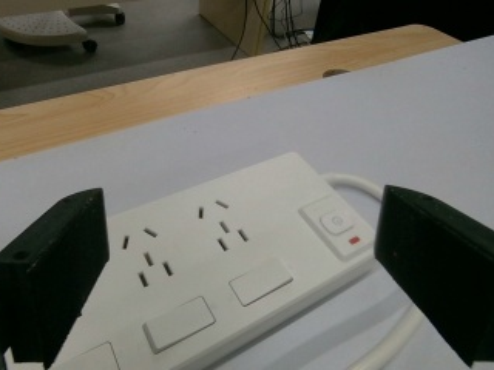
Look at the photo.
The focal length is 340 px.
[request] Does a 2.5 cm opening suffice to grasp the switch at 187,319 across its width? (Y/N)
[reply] Y
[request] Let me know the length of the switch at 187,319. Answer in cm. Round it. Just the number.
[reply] 3
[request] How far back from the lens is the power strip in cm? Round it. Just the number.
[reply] 17
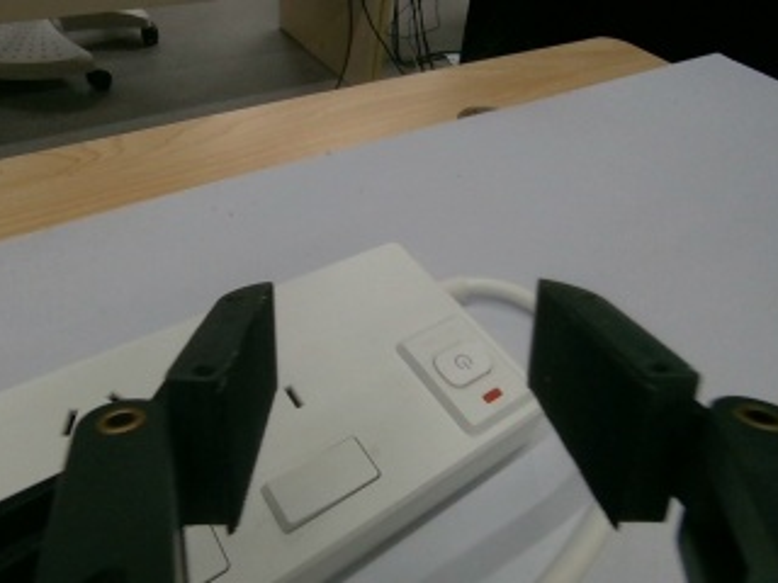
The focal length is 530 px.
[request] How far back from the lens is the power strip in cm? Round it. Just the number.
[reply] 16
